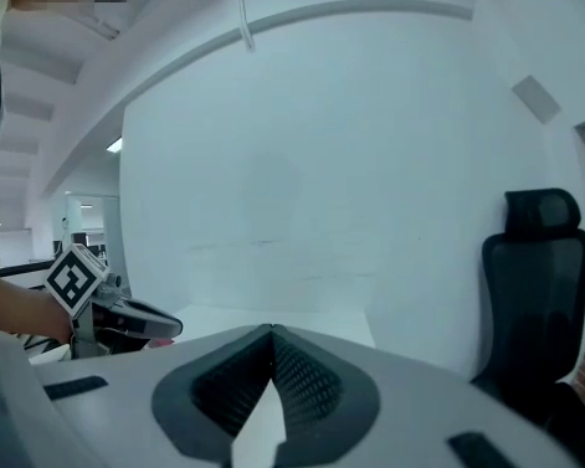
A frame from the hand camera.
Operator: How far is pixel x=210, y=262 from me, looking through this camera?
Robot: 77.4 centimetres
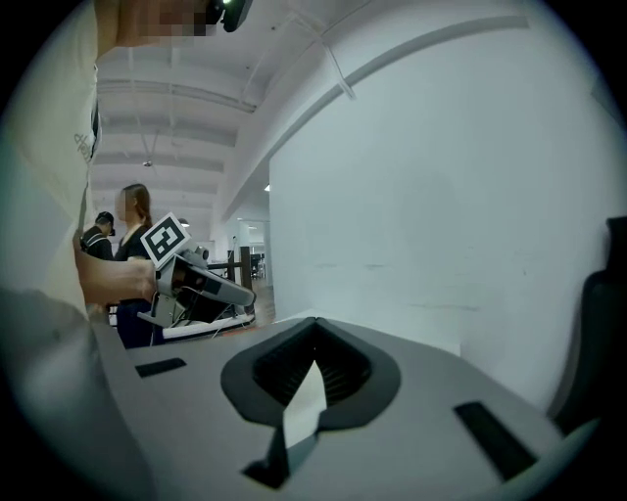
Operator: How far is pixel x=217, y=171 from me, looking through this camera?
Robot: 317.3 centimetres
